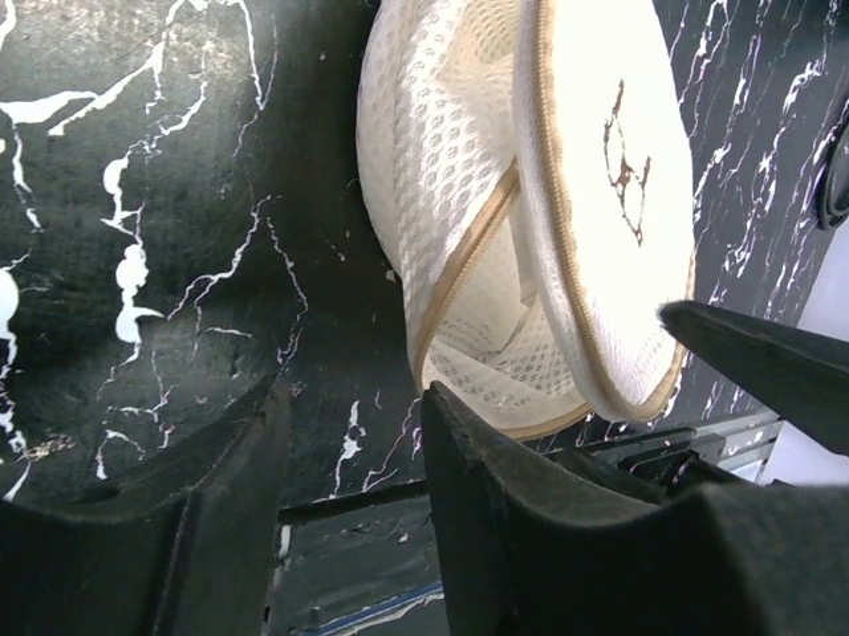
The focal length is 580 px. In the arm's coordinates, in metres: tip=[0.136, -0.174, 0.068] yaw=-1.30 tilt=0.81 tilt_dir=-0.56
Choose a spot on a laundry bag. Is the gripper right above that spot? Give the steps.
Laundry bag: at (525, 155)
Where the gripper would land: (249, 328)
Offset right in the image: about 0.034 m
Offset up in the image: about 0.059 m
Image right, in the arm's axes = (cos(yaw), sin(yaw)) = (cos(-1.30), sin(-1.30)) = (0.267, -0.964)
Image up, in the arm's axes = (-sin(yaw), cos(yaw)) = (0.964, 0.267)
Move = offset right * image right + offset up * image up = 0.034 * (0.267, -0.964) + 0.059 * (0.964, 0.267) = (0.066, -0.017) m
New position = tip + move = (0.136, -0.174) + (0.066, -0.017) = (0.202, -0.191) m
Distance to move = sqrt(0.066^2 + (-0.017)^2) = 0.068 m
Lined up (within 0.02 m)? 0.068 >= 0.02, so no
